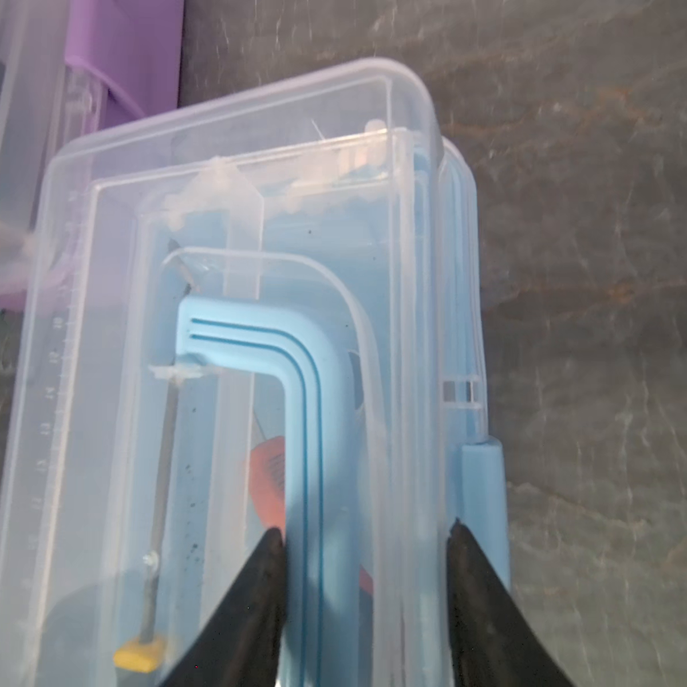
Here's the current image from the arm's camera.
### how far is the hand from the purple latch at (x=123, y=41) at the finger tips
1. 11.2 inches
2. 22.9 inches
1.

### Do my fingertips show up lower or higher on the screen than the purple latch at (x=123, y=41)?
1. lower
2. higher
1.

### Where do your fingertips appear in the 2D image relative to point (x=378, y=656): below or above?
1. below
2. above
2.

